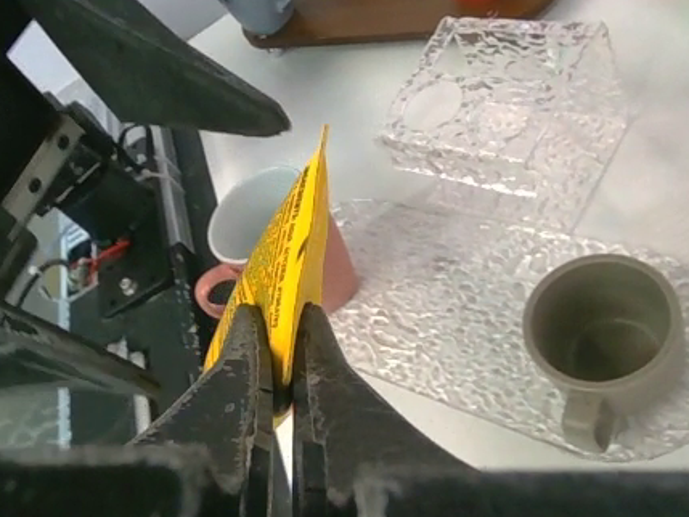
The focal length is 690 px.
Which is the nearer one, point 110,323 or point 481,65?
point 481,65

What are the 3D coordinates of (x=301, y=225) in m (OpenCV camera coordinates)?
(-0.007, -0.005, 0.114)

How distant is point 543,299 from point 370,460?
0.275 m

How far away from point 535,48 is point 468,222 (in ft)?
0.367

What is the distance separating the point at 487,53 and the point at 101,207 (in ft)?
1.090

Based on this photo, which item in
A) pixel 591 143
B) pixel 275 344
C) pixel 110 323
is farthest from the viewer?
pixel 110 323

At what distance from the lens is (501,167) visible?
369 millimetres

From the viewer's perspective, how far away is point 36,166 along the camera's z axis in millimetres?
234

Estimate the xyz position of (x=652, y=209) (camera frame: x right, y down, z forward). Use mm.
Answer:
(168, -27, 390)

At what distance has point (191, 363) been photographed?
0.480 meters

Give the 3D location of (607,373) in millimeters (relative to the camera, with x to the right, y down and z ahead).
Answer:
(126, 55, 346)

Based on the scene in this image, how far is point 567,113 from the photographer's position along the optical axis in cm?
37.6

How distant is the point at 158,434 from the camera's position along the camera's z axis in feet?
0.265

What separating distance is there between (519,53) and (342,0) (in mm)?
270

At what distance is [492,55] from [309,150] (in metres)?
0.194

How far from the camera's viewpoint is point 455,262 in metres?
0.429

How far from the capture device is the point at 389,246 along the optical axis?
0.461 meters

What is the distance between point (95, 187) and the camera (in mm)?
543

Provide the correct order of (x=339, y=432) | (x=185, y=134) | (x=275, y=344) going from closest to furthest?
(x=339, y=432), (x=275, y=344), (x=185, y=134)

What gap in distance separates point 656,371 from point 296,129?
1.189ft

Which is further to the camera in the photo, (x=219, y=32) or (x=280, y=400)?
(x=219, y=32)

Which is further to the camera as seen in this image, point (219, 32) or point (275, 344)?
point (219, 32)

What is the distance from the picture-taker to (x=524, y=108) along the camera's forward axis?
0.368 metres
